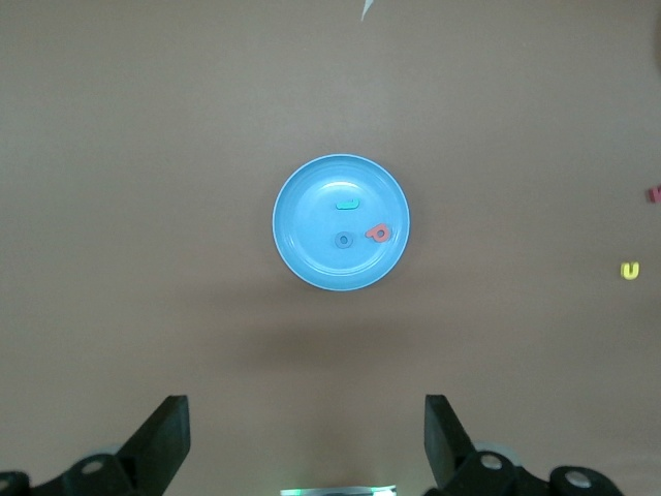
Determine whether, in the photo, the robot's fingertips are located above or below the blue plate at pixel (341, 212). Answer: below
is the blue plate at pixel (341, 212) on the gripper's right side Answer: yep
